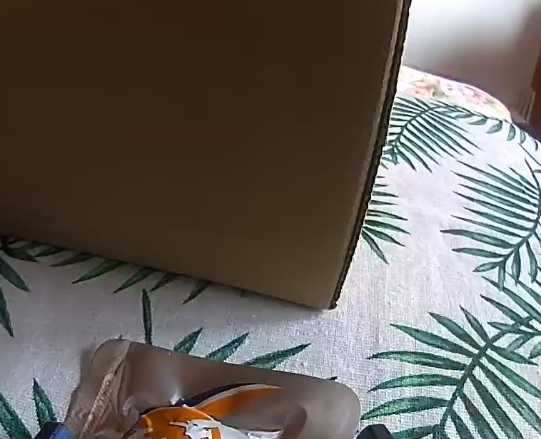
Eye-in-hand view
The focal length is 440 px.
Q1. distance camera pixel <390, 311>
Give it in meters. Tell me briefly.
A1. Relative to the camera, pixel <390, 311> sits at a depth of 0.153 m.

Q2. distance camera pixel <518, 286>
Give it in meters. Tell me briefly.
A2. Relative to the camera, pixel <518, 286> sits at a depth of 0.172 m.

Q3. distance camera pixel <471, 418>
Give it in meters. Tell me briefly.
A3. Relative to the camera, pixel <471, 418> sits at a depth of 0.121 m.

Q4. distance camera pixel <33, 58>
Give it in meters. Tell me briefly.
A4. Relative to the camera, pixel <33, 58> sits at a depth of 0.107 m.

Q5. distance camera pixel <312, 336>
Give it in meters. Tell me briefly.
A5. Relative to the camera, pixel <312, 336> sits at a depth of 0.142 m.

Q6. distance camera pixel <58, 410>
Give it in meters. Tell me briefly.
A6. Relative to the camera, pixel <58, 410> sits at a depth of 0.110 m.

